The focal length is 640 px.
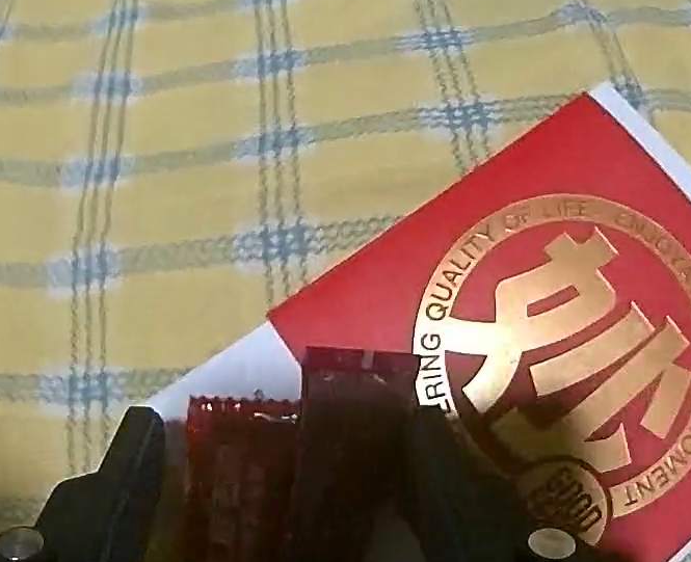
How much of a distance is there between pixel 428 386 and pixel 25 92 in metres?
0.140

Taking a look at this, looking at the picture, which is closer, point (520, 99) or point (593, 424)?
point (593, 424)

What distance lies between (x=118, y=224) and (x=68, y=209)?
0.61 inches

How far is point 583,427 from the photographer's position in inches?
4.94

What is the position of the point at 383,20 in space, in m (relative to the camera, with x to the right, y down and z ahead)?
(0.012, -0.073, 0.170)

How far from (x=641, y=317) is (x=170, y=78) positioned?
0.446ft

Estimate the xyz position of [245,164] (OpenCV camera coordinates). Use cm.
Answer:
(-2.4, -2.9, 15.4)

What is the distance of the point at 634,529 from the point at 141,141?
0.493ft

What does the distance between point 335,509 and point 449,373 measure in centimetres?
3.7

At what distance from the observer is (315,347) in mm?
131

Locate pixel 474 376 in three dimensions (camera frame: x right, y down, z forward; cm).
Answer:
(2.7, 2.0, 13.1)

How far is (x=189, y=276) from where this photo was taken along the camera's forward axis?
0.143m

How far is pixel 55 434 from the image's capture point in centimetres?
12.8

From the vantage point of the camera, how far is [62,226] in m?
0.148

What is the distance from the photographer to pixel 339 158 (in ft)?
0.501

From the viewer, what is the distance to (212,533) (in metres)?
0.119

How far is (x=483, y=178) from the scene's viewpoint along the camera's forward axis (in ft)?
0.484

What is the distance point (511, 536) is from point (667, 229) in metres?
0.094

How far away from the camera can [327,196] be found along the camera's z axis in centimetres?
14.9

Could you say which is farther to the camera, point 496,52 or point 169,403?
point 496,52
